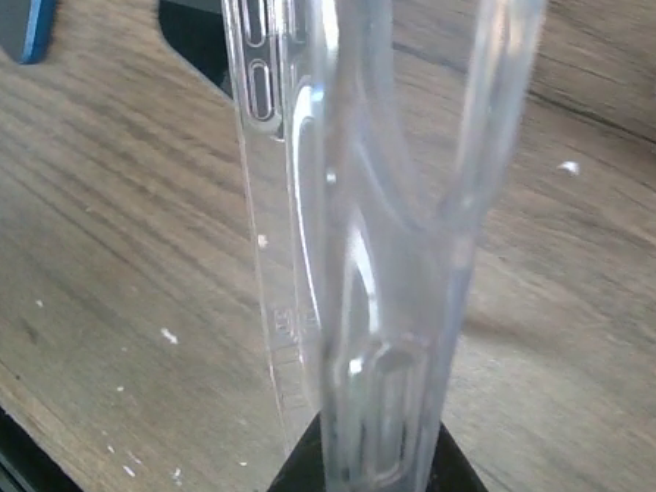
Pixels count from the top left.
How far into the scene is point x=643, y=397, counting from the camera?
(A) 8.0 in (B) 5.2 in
(B)
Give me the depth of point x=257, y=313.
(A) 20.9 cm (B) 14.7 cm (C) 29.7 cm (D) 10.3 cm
(A)
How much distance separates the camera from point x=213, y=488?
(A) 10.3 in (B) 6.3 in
(A)
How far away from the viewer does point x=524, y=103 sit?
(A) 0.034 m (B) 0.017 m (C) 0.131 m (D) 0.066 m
(C)
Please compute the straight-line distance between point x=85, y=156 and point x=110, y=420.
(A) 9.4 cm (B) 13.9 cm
(B)
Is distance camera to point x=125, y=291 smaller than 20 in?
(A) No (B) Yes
(B)
